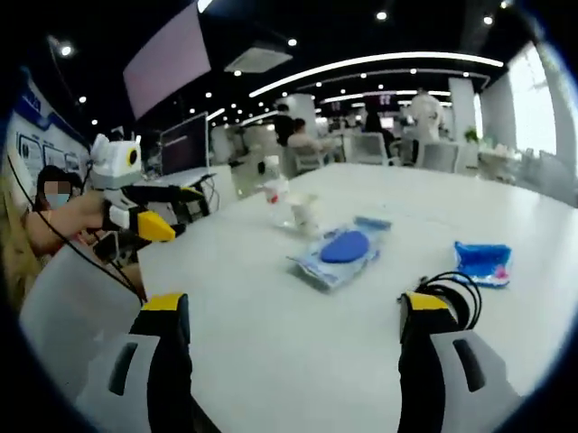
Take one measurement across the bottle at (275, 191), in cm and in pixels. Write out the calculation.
True size ≈ 5.3 cm
Edge pixels: (266, 193), (288, 190)
Apparent size = √((288 - 266)² + (193 - 190)²) = 22 px
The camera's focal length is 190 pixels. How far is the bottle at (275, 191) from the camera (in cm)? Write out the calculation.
Depth = focal length × true size / apparent size = 190 × 5.3 / 22 = 45.8 cm
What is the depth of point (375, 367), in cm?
13.9
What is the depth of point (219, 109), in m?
4.694
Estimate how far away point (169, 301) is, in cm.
7.7
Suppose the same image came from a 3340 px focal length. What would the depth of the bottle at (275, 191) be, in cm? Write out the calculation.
Depth = focal length × true size / apparent size = 3340 × 5.3 / 22 = 804.6 cm
